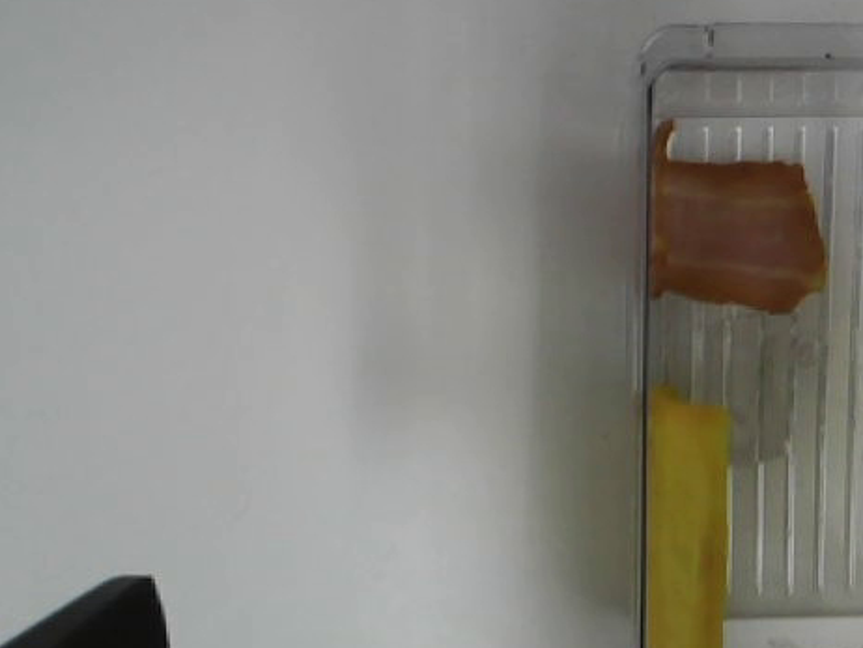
Would you say the bacon at (736, 239) is less than 0.3 metres from the gripper's fingertips?
A. Yes B. No
Answer: A
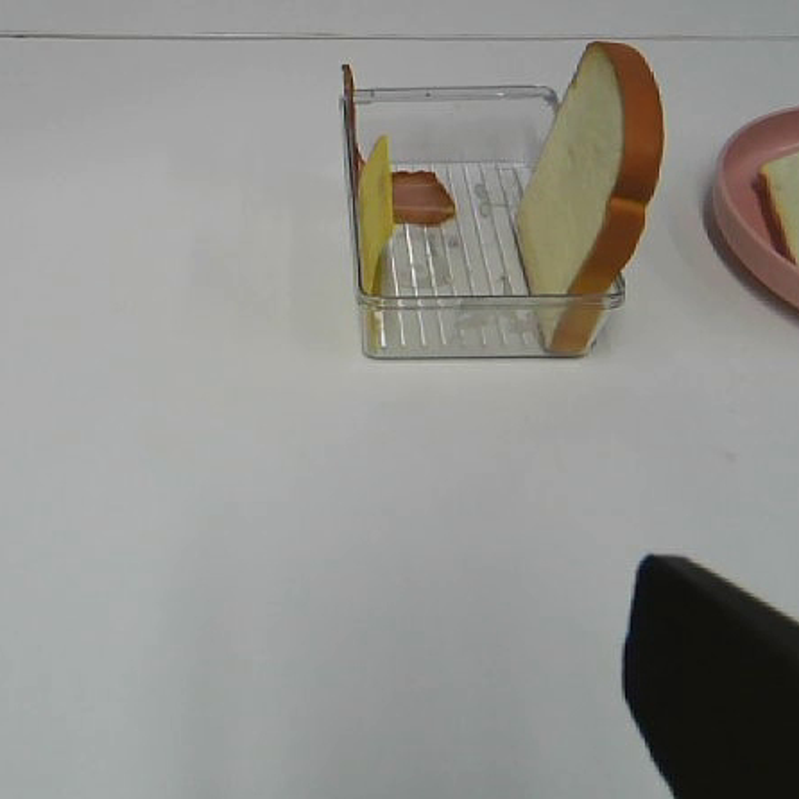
Would you say the bread at (586, 197) is less than 0.2 metres from the gripper's fingertips?
A. Yes B. No
Answer: B
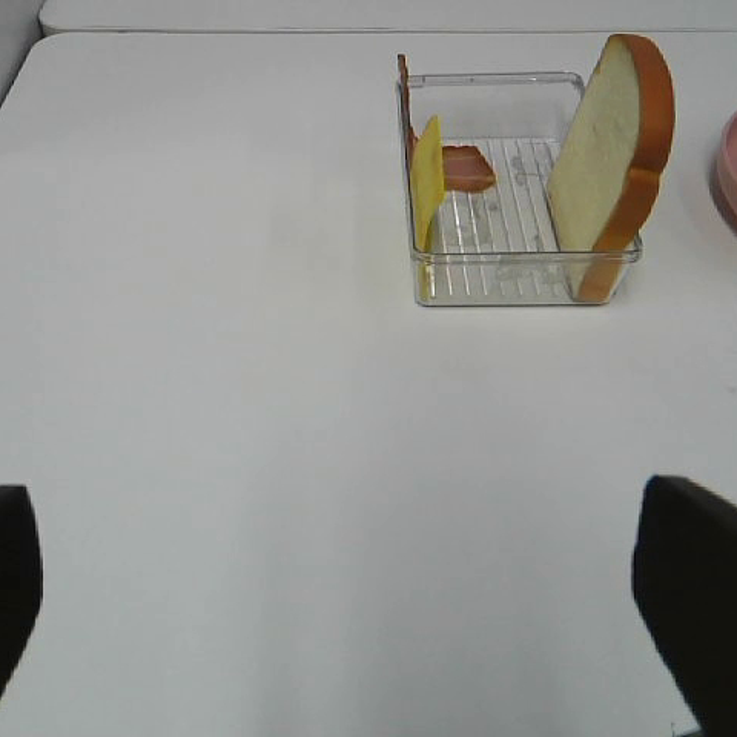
Would you say the bread at (604, 183) is less than 0.2 metres from the gripper's fingertips?
A. Yes B. No
Answer: B
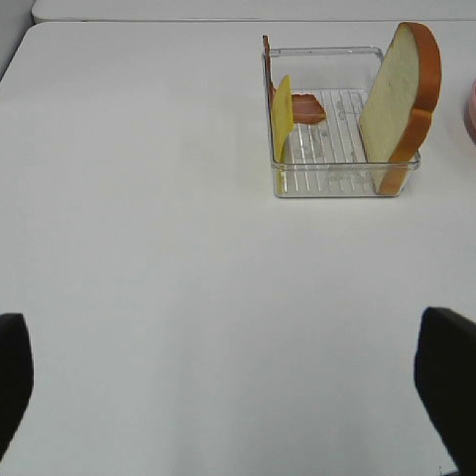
Would you say the bread at (396, 118) is less than 0.2 metres from the gripper's fingertips?
A. Yes B. No
Answer: B
